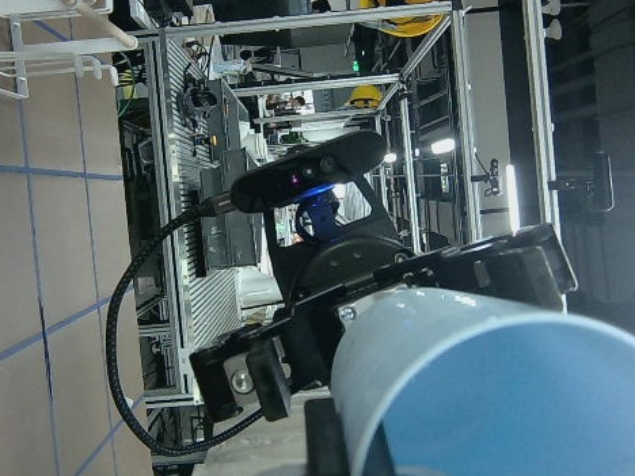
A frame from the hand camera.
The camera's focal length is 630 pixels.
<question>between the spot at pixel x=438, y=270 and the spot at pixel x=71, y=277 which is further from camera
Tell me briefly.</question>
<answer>The spot at pixel x=71, y=277 is farther.</answer>
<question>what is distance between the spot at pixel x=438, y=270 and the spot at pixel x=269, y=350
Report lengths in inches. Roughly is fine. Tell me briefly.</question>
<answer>I'd say 3 inches.</answer>
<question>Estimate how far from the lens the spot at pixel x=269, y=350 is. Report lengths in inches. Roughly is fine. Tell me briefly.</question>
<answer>Approximately 10 inches.</answer>
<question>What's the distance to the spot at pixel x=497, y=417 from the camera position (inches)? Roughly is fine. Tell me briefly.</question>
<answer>I'd say 8 inches.</answer>
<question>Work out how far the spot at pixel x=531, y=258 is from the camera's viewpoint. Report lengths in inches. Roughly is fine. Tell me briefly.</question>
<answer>Maybe 9 inches.</answer>
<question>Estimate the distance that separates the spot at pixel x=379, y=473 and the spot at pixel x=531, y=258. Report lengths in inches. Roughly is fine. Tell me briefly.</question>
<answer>I'd say 5 inches.</answer>
